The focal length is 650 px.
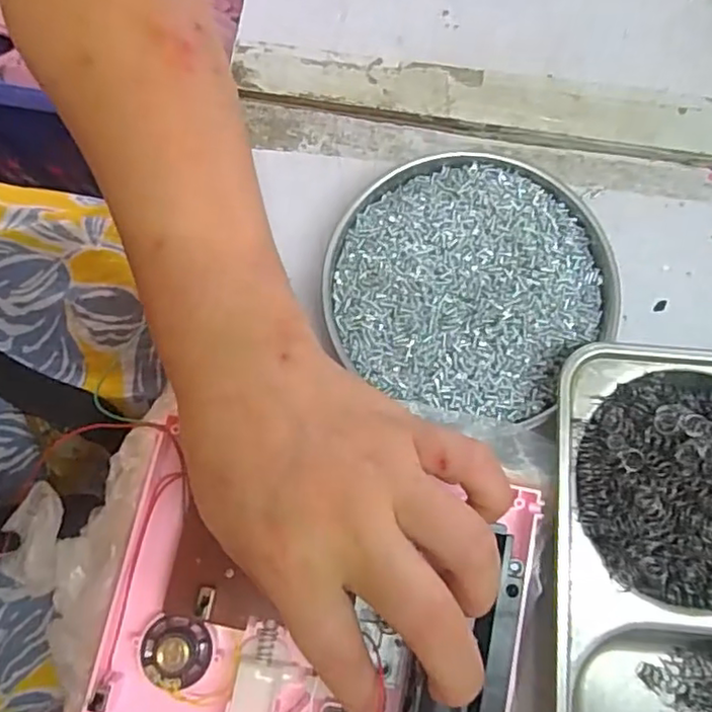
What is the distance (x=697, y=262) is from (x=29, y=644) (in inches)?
16.58

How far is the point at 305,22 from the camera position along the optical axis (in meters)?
0.341

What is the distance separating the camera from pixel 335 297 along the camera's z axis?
0.309 m

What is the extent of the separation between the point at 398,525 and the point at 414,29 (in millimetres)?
263

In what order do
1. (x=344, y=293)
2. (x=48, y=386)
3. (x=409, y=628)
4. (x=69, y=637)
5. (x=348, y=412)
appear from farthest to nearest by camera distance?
1. (x=48, y=386)
2. (x=344, y=293)
3. (x=69, y=637)
4. (x=348, y=412)
5. (x=409, y=628)

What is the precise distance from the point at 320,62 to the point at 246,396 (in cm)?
19.8

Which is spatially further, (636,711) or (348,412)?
(636,711)

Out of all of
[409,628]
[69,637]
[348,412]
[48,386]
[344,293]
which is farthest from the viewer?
[48,386]

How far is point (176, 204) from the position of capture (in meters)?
0.234

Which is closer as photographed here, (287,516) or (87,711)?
(287,516)

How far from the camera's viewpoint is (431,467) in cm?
23.1

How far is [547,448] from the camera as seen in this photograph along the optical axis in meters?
0.281

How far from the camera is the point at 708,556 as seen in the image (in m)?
0.258

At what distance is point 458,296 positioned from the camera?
30.8 cm

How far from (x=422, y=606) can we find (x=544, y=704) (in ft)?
0.430

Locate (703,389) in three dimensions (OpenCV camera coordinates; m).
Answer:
(0.155, 0.015, 0.286)

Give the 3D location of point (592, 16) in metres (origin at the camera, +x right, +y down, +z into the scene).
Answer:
(0.127, -0.182, 0.339)

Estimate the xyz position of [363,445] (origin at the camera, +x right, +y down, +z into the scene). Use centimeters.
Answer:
(0.3, 3.1, 22.8)

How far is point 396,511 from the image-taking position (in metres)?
0.215

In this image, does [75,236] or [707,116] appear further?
[75,236]

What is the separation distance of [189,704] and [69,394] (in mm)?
180

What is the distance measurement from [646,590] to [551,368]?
0.331ft

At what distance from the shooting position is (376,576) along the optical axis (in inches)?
8.11
